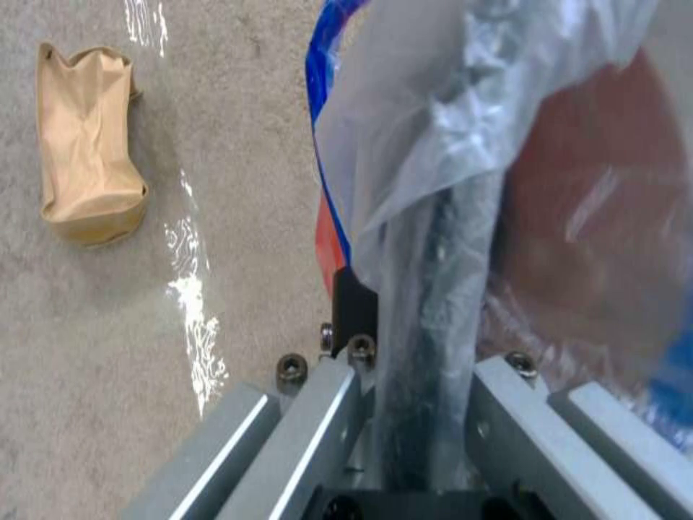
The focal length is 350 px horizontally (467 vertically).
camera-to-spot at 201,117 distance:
42 cm.
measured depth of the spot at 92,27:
41 cm.
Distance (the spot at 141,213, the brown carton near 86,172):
6 cm.
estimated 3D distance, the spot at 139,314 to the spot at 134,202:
11 cm.
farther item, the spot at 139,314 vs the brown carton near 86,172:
The spot at 139,314.
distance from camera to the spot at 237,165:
43 cm.
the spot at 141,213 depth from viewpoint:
40 cm.
